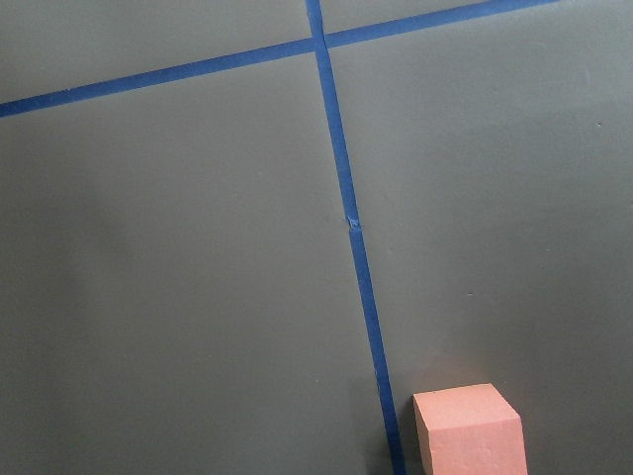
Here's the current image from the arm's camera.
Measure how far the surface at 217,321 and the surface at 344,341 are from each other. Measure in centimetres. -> 9.9
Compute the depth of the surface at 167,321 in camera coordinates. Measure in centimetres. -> 35.4
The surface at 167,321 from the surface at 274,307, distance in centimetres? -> 8.3
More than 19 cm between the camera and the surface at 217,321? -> yes
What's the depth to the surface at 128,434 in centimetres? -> 36.4
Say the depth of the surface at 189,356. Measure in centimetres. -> 35.6
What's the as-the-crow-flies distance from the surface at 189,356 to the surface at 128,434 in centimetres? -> 8.2
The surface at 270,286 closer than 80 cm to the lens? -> yes
